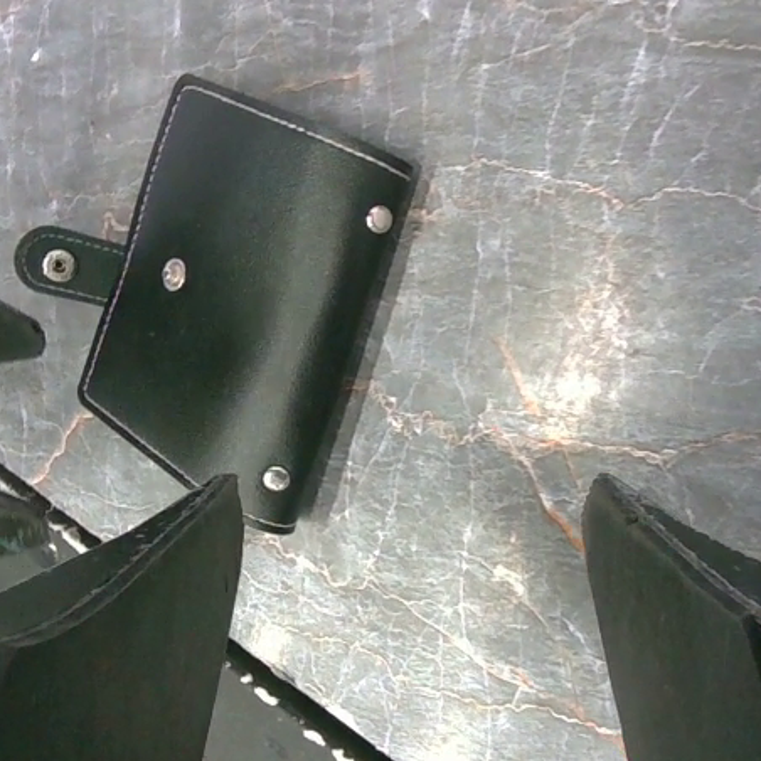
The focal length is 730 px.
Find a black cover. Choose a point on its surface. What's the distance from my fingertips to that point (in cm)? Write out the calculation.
Where the fingertips would meet: at (412, 488), depth ~ 15.0 cm
Black cover: at (223, 357), depth ~ 19.7 cm
Forward = object depth - fingertip depth = 19.7 - 15.0 = 4.7 cm
Right of the fingertips ~ -5.2 cm
Down from the fingertips ~ -3.0 cm
Straight-line distance = sqrt(forward**2 + right**2 + down**2) = sqrt(4.7**2 + (-5.2)**2 + (-3.0)**2) = 7.6 cm
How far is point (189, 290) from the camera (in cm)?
20.0
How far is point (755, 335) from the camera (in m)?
0.15
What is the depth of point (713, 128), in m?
0.15
